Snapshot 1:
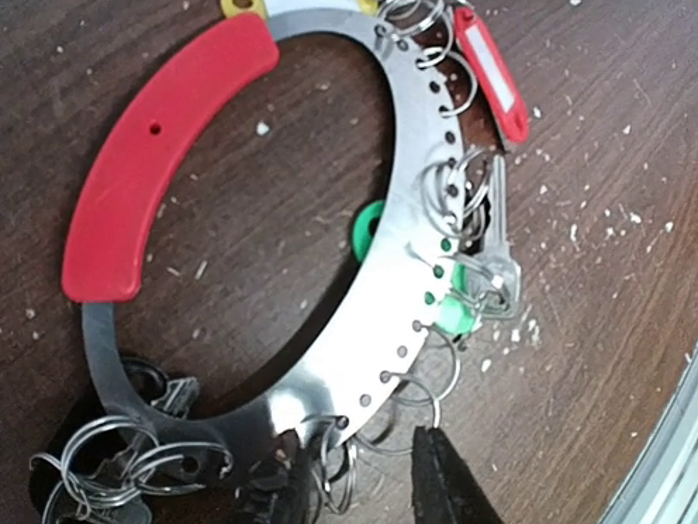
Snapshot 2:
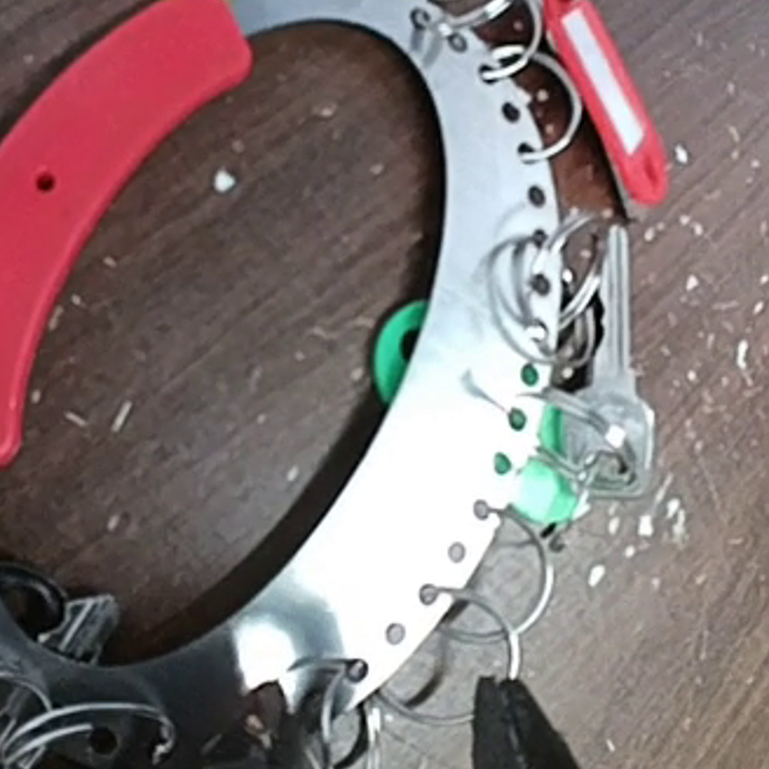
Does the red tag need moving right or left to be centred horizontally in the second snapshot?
left
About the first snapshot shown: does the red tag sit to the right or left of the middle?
right
